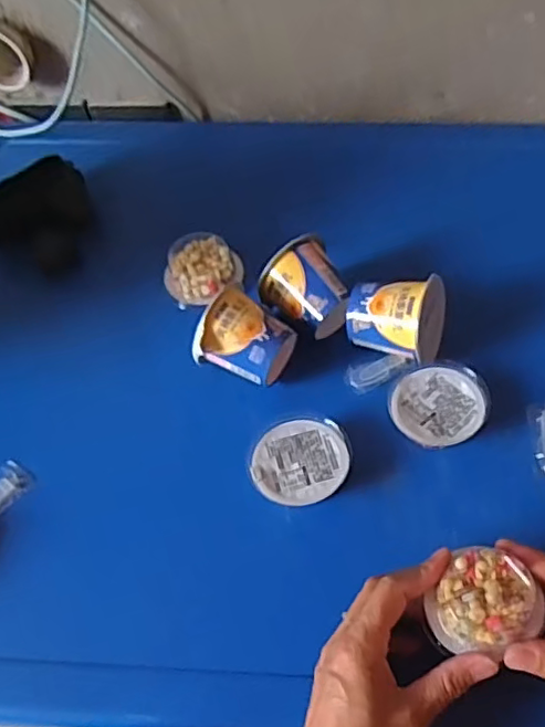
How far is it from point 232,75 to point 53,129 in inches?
7.44

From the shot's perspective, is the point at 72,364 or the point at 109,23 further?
the point at 109,23

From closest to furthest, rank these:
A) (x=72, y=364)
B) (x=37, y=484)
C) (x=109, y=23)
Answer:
(x=37, y=484), (x=72, y=364), (x=109, y=23)

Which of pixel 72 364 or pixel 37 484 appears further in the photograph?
pixel 72 364

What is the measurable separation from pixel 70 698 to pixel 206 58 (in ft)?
1.96

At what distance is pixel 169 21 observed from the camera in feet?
2.29

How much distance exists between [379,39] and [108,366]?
395 millimetres

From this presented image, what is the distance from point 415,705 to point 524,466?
0.21 m

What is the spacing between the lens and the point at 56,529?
491mm

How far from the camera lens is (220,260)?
59.3cm

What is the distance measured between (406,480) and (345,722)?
0.20m

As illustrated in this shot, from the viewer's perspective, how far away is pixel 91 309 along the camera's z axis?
60.4 centimetres

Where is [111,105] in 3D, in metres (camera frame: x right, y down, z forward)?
(-0.163, -0.258, 0.778)

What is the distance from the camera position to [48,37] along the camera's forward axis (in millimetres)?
741

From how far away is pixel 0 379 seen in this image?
1.859 feet

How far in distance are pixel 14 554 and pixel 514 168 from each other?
57.2 centimetres

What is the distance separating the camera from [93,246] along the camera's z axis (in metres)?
0.65

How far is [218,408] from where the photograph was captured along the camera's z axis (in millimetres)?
537

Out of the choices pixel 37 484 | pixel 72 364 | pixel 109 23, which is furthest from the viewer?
pixel 109 23

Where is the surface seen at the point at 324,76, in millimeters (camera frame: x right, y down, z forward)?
(57, -270, 704)

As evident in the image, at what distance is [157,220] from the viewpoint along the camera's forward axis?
0.66 metres

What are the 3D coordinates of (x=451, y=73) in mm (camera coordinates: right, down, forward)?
(178, -270, 677)
